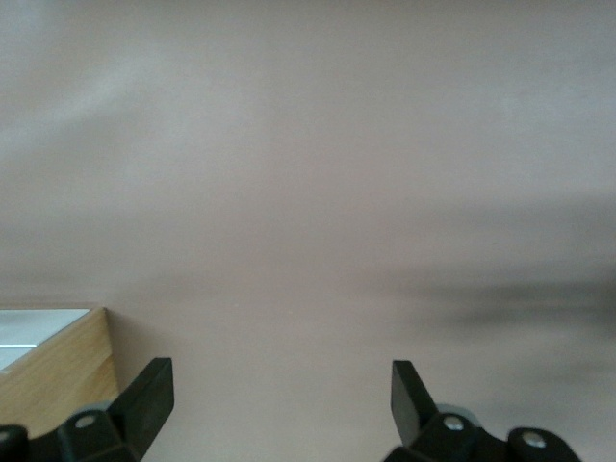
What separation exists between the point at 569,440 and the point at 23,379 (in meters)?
0.724

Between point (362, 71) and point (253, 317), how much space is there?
1.162 feet

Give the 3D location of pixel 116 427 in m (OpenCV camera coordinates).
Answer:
(-0.059, 0.060, 0.113)

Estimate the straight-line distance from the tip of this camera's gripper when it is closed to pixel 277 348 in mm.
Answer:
391

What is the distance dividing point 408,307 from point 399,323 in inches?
1.06

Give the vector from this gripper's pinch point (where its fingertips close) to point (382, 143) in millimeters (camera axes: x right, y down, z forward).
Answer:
(101, -170, 301)

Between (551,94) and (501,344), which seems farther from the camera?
(501,344)

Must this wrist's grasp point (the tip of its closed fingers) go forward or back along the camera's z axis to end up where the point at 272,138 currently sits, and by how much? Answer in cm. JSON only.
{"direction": "forward", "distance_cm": 30.6}

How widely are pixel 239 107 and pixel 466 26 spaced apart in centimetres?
28.5

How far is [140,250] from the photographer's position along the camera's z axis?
51.4 centimetres

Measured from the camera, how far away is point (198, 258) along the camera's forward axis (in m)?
0.512

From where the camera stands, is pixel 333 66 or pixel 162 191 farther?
pixel 162 191

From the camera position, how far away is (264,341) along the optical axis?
1.758ft

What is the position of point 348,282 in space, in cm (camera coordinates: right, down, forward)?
(5.2, 6.8, 50.8)

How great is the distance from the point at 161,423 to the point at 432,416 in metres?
0.096

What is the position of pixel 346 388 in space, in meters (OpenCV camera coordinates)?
(0.052, 0.229, 0.546)

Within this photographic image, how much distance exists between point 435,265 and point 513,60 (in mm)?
265

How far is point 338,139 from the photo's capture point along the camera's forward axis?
466 mm

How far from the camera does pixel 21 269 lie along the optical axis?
53.0cm

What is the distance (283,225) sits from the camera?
1.624 ft

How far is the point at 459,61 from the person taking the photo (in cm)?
43.8

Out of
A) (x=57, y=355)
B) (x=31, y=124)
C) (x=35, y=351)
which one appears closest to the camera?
(x=35, y=351)

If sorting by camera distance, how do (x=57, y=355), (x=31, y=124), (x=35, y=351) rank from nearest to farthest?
1. (x=35, y=351)
2. (x=57, y=355)
3. (x=31, y=124)

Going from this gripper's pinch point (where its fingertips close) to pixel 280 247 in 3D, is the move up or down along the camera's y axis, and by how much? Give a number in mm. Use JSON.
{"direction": "up", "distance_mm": 39}

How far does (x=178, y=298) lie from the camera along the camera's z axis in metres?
0.528

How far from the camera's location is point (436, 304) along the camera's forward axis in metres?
0.509

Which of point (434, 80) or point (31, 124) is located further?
point (31, 124)
